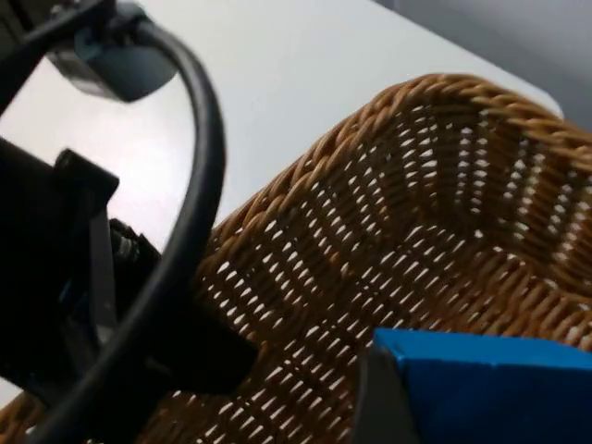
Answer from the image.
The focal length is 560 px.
* **straight-line distance the surface at (334, 110) to the surface at (334, 84):** 3.8 centimetres
* **the surface at (69, 34)–the surface at (61, 298) distance:** 9.0 centimetres
* **the surface at (97, 162) camera depth:** 55.4 centimetres
* **the surface at (334, 84) depth estimate:** 59.4 centimetres
* **camera range to the surface at (61, 298):** 16.0 centimetres
* **closest between the surface at (69, 34) and the surface at (252, 42):** the surface at (69, 34)
* **depth at the surface at (399, 18):** 64.4 centimetres
